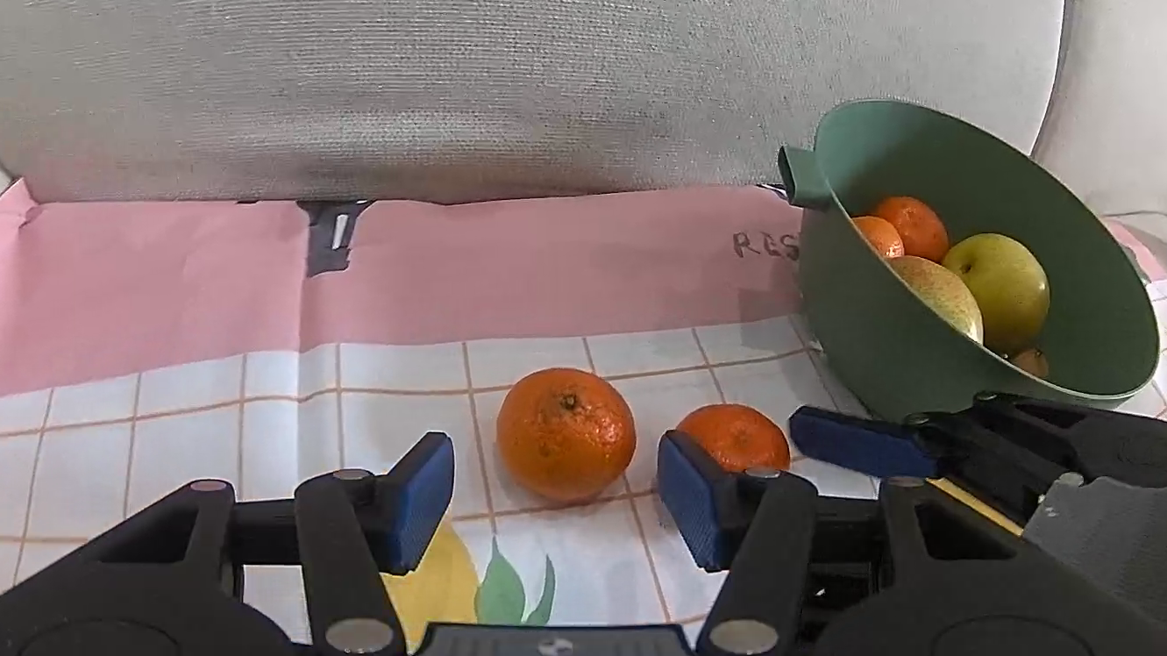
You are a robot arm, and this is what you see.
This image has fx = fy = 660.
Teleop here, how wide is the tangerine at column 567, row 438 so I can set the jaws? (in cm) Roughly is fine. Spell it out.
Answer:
Four centimetres
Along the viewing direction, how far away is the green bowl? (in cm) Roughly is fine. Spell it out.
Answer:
Twenty-two centimetres
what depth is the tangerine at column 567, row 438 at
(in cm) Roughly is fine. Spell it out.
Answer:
Twenty centimetres
